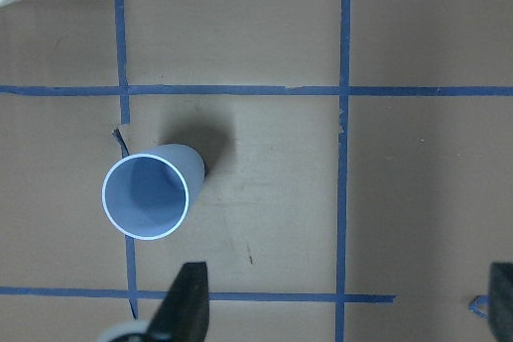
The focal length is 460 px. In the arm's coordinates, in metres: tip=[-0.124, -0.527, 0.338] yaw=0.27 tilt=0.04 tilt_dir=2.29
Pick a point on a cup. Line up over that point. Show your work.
Cup: pixel (151, 186)
Going straight down, the gripper lands at: (328, 136)
Error right in the image ≈ -0.190 m
Error up in the image ≈ -0.049 m
Image right, in the arm's axes = (cos(yaw), sin(yaw)) = (cos(0.27), sin(0.27)) = (0.964, 0.267)
Image up, in the arm's axes = (-sin(yaw), cos(yaw)) = (-0.267, 0.964)
Move = error right × image right + error up × image up = -0.190 × (0.964, 0.267) + (-0.049) × (-0.267, 0.964) = (-0.170, -0.098) m
Target = tip + move = (-0.124, -0.527) + (-0.170, -0.098) = (-0.294, -0.625) m
Length of the move = √((-0.170)² + (-0.098)²) = 0.196 m
Already lined up (within 0.02 m)? 0.196 ≥ 0.02, so no
